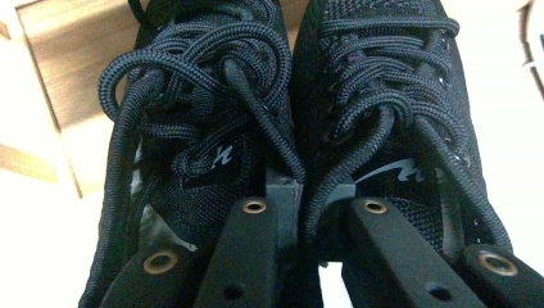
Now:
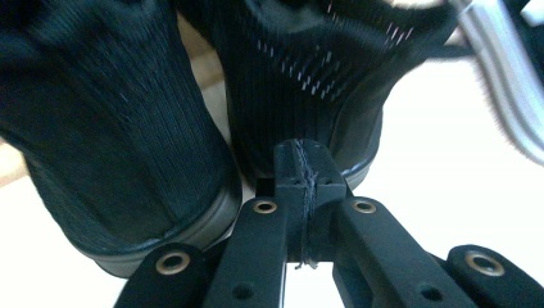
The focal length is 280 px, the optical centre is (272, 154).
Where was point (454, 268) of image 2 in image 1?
on the gripper
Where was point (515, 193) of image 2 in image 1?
out of view
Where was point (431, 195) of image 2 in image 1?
hidden
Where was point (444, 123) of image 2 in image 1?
[509, 189]
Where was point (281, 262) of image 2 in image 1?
on the gripper
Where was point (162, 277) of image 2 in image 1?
on the gripper
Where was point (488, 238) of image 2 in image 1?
out of view
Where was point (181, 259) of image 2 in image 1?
on the gripper
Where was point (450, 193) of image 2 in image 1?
hidden
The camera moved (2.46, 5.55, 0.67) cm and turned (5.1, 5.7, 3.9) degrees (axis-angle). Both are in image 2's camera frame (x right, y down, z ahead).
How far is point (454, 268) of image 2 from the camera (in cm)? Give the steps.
Match in image 1: it moves with the camera, so can't triangulate
Estimated depth: about 5.7 cm
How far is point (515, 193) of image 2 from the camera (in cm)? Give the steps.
Match in image 1: out of view, so can't triangulate
Estimated depth: about 18.8 cm
